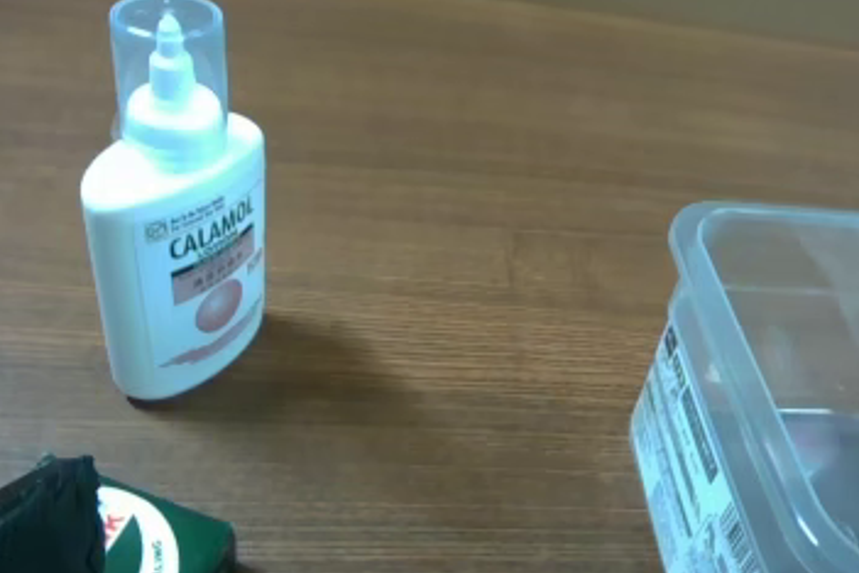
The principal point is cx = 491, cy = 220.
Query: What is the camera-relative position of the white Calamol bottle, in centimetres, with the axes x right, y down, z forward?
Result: -9.0, -1.1, 22.9
